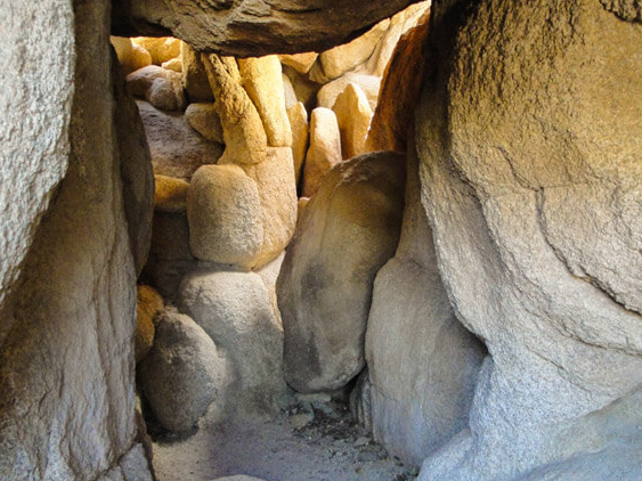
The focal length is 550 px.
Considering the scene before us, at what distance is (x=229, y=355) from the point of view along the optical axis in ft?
9.84

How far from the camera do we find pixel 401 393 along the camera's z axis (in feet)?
7.46

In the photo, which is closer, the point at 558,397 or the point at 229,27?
the point at 558,397

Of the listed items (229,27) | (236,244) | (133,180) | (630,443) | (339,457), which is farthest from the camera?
(236,244)

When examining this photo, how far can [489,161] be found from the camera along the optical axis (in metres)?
1.34

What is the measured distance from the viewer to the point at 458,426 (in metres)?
1.93

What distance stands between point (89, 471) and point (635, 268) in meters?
1.24

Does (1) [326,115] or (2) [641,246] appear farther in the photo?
(1) [326,115]

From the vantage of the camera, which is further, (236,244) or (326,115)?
(326,115)

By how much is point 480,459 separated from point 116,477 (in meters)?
0.94

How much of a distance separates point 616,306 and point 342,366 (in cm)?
180

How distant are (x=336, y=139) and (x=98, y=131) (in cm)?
338

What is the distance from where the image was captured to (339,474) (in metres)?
2.43

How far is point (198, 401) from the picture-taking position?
2.84m

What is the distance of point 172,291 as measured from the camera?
3169 mm

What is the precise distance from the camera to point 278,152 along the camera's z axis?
3.34 m

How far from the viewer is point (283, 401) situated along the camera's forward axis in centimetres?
302

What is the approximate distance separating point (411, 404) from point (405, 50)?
1746 millimetres

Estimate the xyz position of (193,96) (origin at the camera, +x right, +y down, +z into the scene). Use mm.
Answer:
(-780, -884, 3429)

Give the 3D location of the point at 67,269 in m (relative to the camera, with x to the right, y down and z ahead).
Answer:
(-0.54, 0.06, 1.19)

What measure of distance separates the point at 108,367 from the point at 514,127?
1.13 m

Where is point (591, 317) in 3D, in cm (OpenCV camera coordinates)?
(61, 17, 123)

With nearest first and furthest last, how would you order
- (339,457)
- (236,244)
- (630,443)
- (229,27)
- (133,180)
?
(630,443)
(229,27)
(133,180)
(339,457)
(236,244)
